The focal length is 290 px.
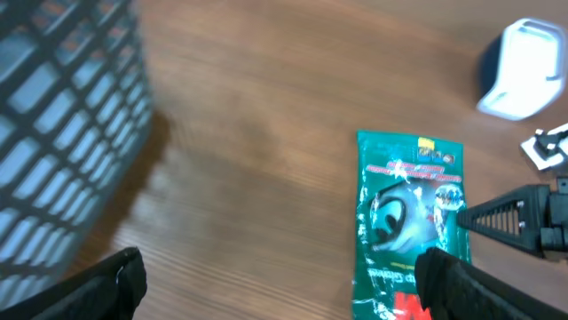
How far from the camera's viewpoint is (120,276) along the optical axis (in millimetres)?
82

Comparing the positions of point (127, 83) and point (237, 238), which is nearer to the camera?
point (127, 83)

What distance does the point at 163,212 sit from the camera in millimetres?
320

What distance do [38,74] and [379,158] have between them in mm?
349

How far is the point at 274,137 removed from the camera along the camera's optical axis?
0.39 m

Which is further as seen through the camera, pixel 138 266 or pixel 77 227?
pixel 77 227

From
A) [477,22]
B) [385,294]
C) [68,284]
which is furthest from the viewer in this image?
[477,22]

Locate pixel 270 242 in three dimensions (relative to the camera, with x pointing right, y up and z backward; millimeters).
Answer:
(-16, -91, -325)

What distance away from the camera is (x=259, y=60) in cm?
43.8

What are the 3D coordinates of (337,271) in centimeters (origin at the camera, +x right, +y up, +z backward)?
(6.0, -12.4, -32.3)

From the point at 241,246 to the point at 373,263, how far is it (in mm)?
151

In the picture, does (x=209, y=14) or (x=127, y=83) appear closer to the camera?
(x=127, y=83)

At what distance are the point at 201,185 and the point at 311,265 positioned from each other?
156mm

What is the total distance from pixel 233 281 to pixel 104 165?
170 millimetres

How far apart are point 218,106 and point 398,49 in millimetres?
331

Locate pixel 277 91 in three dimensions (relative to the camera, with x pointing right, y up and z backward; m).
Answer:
(-0.010, 0.102, -0.419)

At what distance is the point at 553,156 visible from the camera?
0.956 feet

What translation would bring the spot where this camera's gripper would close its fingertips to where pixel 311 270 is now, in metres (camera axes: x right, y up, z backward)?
(0.031, -0.087, -0.224)

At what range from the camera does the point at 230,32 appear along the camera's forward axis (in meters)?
0.45

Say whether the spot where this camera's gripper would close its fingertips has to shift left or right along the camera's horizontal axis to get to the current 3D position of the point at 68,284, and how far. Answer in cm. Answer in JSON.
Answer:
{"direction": "left", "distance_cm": 5.0}

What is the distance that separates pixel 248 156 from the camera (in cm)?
36.7

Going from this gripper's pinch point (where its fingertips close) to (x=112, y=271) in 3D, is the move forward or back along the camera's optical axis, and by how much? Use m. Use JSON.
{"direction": "back", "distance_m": 0.017}

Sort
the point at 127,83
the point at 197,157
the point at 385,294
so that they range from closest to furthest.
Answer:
the point at 127,83 → the point at 385,294 → the point at 197,157

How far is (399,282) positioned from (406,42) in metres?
0.41

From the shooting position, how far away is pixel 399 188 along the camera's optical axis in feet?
1.21

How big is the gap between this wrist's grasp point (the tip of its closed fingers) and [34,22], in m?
0.16

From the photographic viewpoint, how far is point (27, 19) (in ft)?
0.44
